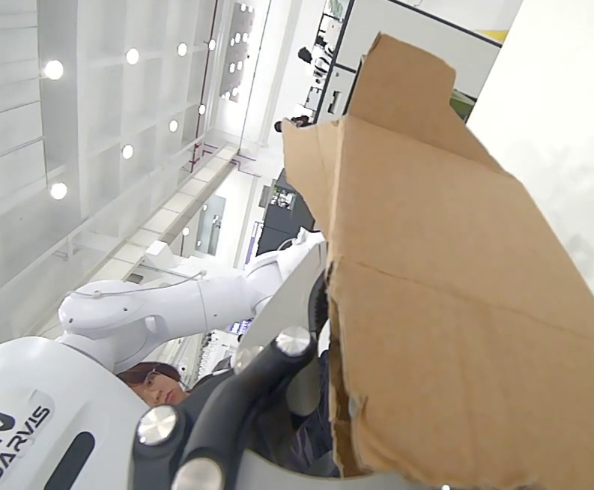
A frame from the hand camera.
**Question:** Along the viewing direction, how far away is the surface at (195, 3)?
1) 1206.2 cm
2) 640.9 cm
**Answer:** 2) 640.9 cm

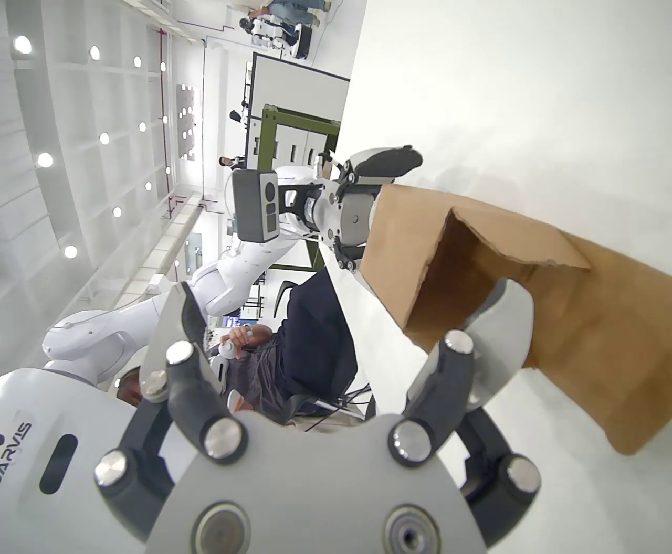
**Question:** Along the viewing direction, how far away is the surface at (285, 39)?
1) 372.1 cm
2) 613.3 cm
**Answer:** 1) 372.1 cm

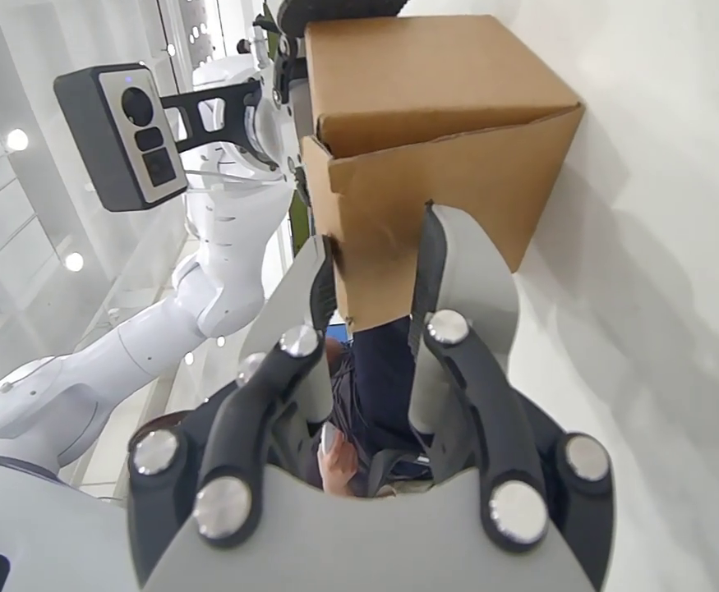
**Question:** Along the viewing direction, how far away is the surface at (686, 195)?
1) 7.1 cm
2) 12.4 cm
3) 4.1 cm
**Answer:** 1) 7.1 cm

